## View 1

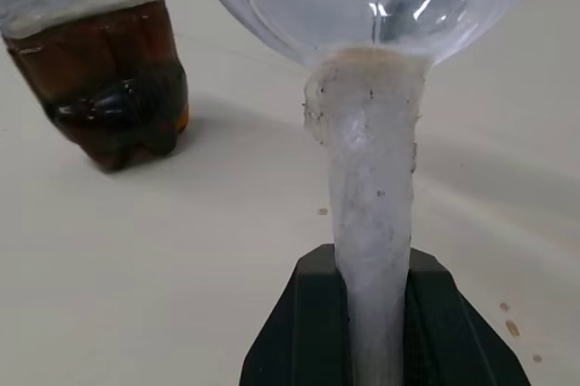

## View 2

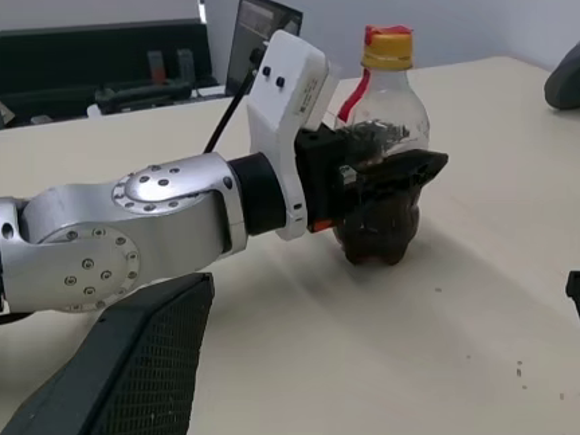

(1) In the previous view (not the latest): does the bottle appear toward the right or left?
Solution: Left.
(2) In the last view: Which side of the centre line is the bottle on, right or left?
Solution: Right.
